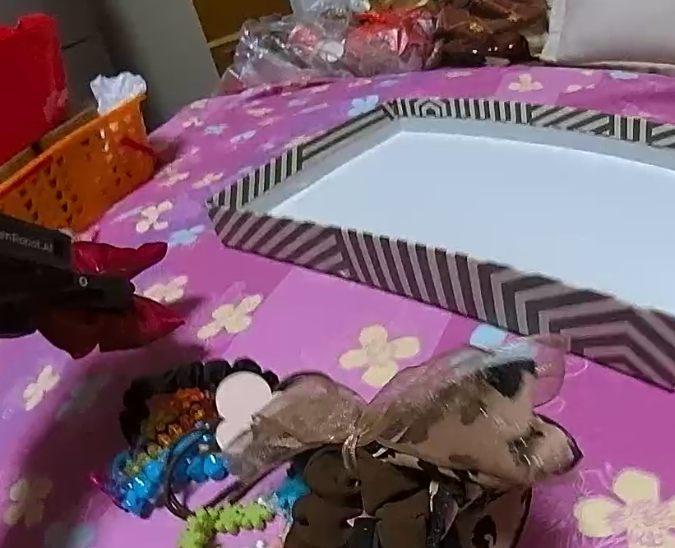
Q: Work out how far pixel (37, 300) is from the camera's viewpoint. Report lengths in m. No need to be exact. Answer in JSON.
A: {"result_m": 0.21}
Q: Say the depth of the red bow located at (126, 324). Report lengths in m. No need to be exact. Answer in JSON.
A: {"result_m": 0.25}
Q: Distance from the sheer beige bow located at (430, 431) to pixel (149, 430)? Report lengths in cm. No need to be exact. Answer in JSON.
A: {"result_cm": 16}
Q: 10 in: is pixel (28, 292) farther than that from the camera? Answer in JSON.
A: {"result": false}
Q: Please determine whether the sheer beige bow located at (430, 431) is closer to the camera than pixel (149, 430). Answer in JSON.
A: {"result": true}
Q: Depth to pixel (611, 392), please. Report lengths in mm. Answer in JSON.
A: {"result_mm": 177}
